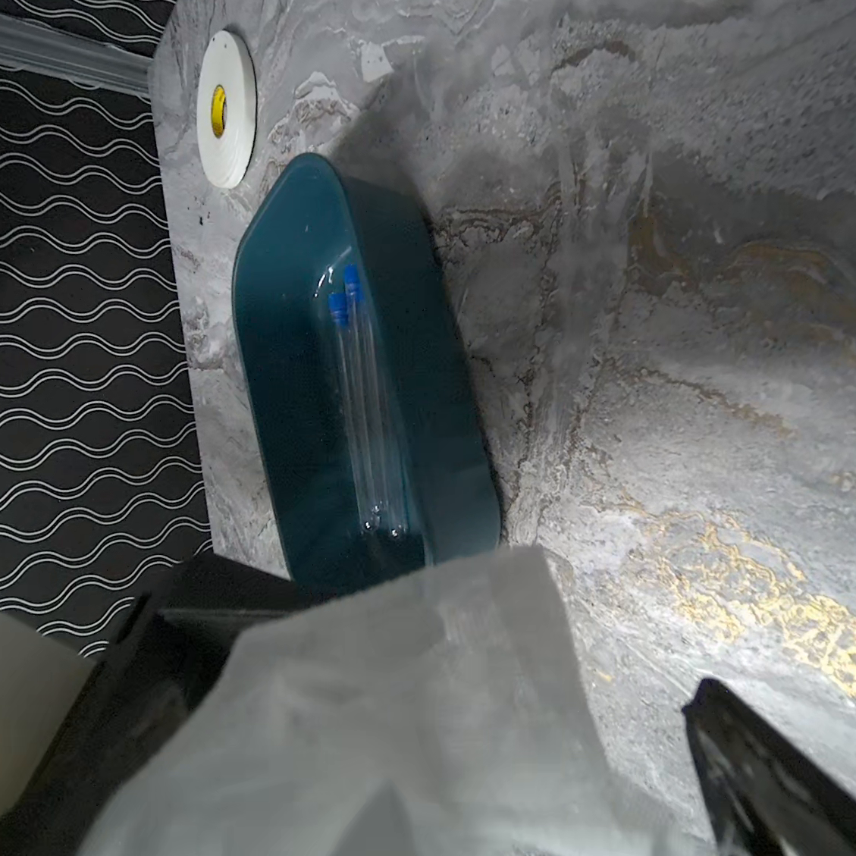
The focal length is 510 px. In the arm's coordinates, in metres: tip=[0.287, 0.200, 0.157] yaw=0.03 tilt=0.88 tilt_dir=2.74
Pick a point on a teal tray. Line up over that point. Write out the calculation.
Teal tray: at (255, 307)
Spot straight below the gripper: (731, 528)
Error right in the picture ≈ -0.303 m
Error up in the picture ≈ 0.089 m
Picture right, in the arm's axes = (cos(yaw), sin(yaw)) = (cos(0.03), sin(0.03)) = (1.000, 0.030)
Picture up, in the arm's axes = (-sin(yaw), cos(yaw)) = (-0.030, 1.000)
Move = error right × picture right + error up × picture up = -0.303 × (1.000, 0.030) + 0.089 × (-0.030, 1.000) = (-0.306, 0.080) m
Goal = tip + move = (0.287, 0.200) + (-0.306, 0.080) = (-0.019, 0.280) m
Distance to move = √((-0.306)² + 0.080²) = 0.316 m
Lined up before moving (within 0.02 m)? 0.316 ≥ 0.02, so no
